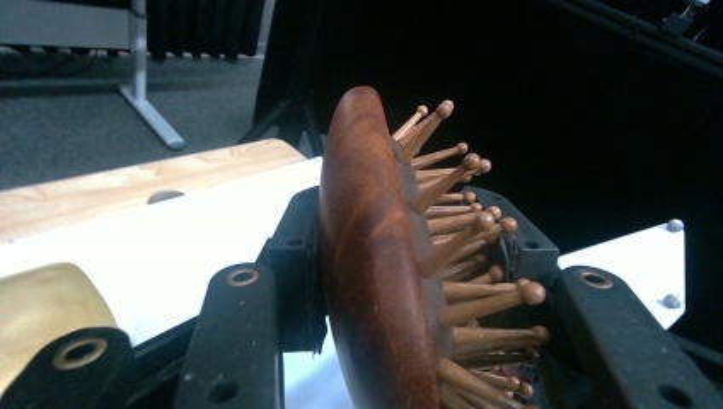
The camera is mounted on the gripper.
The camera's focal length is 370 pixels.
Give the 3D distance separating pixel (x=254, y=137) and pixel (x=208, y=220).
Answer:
A string stretched from pixel (x=254, y=137) to pixel (x=208, y=220) would measure 1.157 m.
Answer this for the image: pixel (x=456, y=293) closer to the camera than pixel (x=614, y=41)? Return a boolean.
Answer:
true
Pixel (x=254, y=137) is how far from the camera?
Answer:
The image puts pixel (x=254, y=137) at a depth of 1.511 m.
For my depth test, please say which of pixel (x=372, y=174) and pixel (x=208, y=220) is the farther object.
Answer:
Checking pixel (x=372, y=174) against pixel (x=208, y=220), the farther from the camera turns out to be pixel (x=208, y=220).
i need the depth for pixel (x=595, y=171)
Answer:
Pixel (x=595, y=171) appears at a camera distance of 0.945 m.
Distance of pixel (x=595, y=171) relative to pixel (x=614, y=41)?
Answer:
Pixel (x=614, y=41) and pixel (x=595, y=171) sit about 0.307 m from each other.
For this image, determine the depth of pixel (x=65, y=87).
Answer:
From the lens, pixel (x=65, y=87) is about 1.565 m away.
